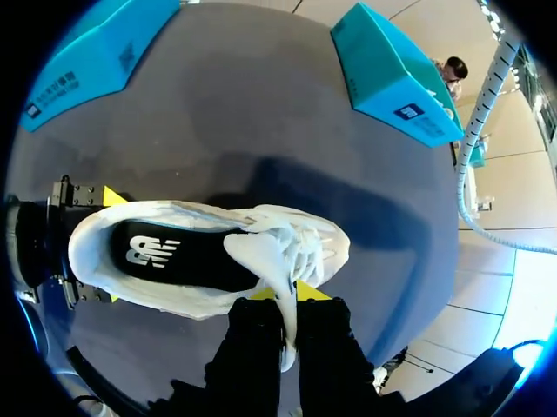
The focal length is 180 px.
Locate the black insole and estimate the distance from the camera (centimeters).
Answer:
(162, 255), 14.2 centimeters

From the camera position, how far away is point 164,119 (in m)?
0.174

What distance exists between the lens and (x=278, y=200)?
0.774 feet

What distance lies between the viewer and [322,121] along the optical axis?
269 millimetres

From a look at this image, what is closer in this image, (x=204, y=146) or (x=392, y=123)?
(x=204, y=146)

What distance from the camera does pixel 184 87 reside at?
0.182 metres

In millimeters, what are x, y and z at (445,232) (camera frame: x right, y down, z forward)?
(539, 66, 470)

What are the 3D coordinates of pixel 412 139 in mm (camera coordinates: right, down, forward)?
(330, -202, 389)

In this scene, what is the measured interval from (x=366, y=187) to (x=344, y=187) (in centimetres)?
5.4

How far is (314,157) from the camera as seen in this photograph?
25.9 cm

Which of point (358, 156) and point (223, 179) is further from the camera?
point (358, 156)

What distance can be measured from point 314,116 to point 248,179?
15.1 cm

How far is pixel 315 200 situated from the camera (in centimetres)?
25.7

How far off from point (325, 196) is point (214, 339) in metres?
0.261

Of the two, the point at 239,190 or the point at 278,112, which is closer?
the point at 239,190

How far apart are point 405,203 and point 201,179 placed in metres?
0.393

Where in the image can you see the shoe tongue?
(260,252)

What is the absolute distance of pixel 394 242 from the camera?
0.331 meters

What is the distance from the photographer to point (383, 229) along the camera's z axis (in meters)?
0.316
